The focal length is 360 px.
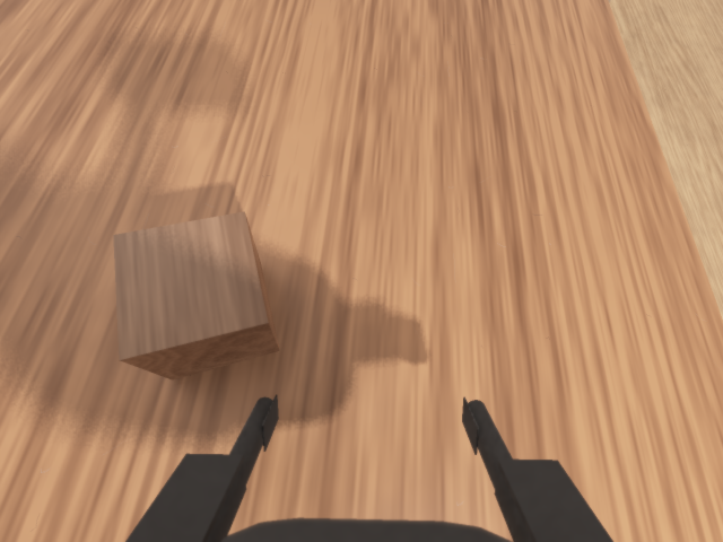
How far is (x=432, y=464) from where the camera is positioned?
0.520 ft

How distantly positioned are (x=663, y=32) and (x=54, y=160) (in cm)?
216.7

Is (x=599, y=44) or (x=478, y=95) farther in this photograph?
(x=599, y=44)

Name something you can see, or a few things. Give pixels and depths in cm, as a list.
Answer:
- cube (191, 297): 12.8 cm

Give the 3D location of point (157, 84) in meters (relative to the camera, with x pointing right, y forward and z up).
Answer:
(-0.132, 0.231, 0.121)

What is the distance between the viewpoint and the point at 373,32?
28.0 centimetres

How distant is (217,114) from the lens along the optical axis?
0.227m

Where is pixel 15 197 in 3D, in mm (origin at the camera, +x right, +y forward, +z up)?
(-182, 187, 39)

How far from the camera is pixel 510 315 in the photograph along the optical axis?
0.193 metres

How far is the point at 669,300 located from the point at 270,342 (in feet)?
0.748

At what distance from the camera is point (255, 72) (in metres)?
0.246

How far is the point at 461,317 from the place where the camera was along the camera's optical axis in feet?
0.621

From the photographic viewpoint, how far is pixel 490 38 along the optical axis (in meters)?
0.295

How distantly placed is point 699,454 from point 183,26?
1.329 ft

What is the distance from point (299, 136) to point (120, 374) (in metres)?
0.164

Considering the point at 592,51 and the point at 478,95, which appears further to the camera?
the point at 592,51

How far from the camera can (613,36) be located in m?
0.319

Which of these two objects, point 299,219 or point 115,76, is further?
point 115,76
